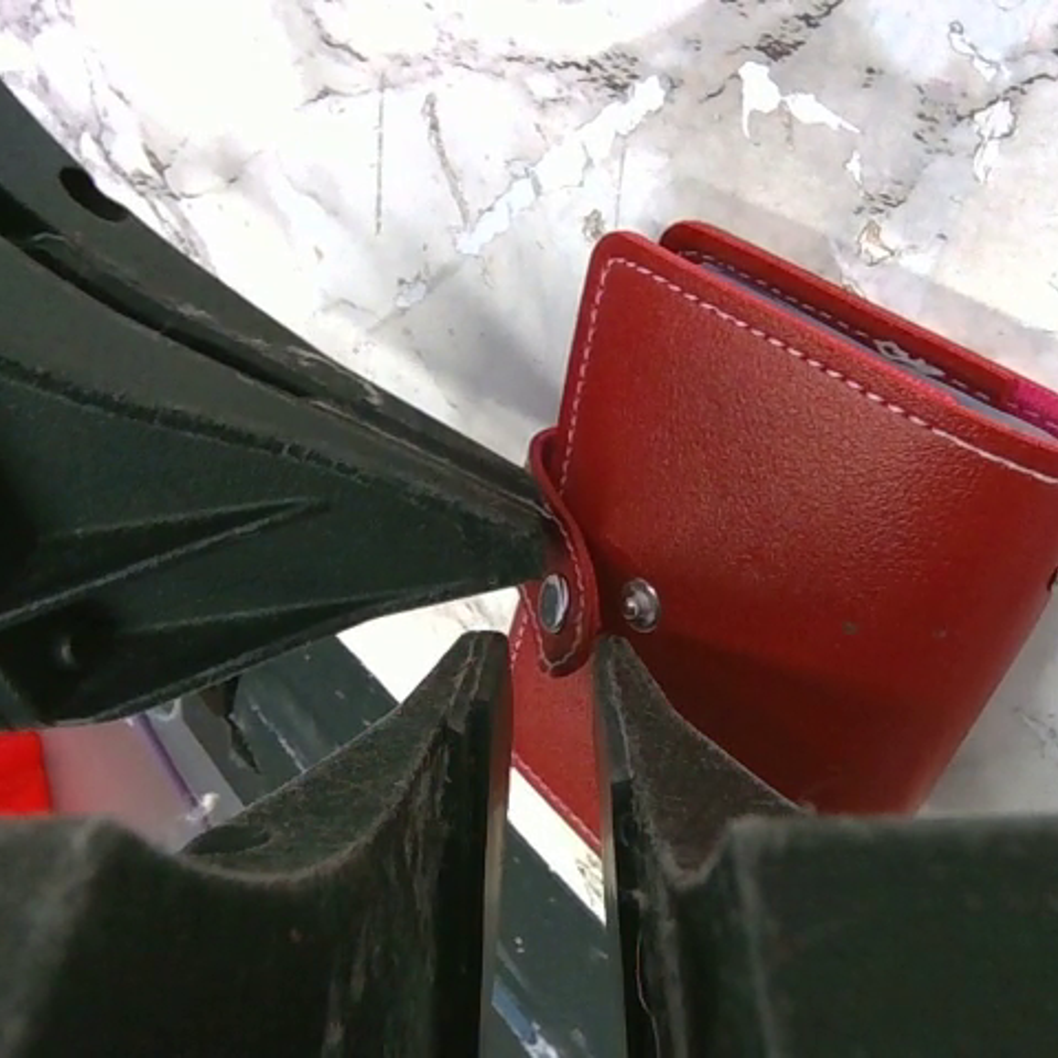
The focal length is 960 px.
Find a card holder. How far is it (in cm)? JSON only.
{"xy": [827, 490], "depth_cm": 12.3}
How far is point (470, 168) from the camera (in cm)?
18.2
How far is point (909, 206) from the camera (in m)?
0.124
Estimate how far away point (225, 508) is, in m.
0.135
